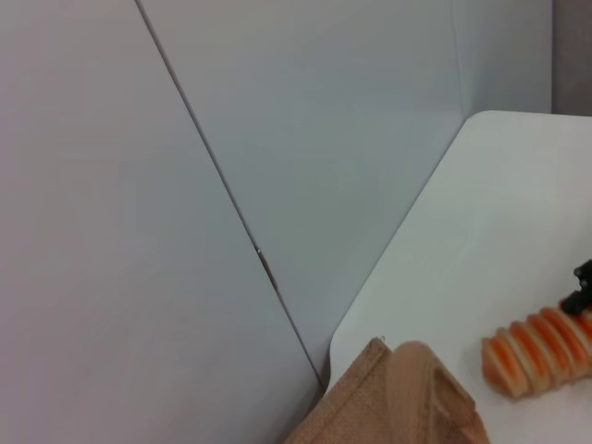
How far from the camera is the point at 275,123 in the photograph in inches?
16.59

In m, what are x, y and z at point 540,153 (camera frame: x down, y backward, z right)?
(-0.081, -0.642, 0.283)

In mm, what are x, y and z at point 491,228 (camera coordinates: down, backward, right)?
(4, -585, 208)

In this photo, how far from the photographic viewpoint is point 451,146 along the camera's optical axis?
2.305 feet

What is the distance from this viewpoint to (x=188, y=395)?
397 mm

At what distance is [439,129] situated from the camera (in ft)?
2.211

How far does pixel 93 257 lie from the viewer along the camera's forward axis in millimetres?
316

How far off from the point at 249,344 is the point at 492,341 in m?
0.196

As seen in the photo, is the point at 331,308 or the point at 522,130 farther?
the point at 522,130

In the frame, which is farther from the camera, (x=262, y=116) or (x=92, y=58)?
(x=262, y=116)

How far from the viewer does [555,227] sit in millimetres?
561

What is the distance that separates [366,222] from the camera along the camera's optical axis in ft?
1.863

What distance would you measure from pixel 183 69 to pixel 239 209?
0.108 m

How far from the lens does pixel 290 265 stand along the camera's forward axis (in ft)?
1.547

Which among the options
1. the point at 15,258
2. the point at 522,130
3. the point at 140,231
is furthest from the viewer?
the point at 522,130

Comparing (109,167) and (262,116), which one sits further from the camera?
(262,116)

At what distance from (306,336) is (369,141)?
7.64 inches

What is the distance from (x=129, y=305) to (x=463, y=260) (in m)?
0.352

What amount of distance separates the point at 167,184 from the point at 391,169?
305 millimetres

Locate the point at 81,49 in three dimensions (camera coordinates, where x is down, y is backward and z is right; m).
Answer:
(-0.089, -0.288, -0.105)

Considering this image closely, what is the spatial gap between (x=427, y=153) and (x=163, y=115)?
1.311 ft

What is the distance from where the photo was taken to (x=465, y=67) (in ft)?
2.295

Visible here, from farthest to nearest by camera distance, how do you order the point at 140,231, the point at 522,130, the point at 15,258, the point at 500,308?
the point at 522,130 > the point at 500,308 > the point at 140,231 > the point at 15,258
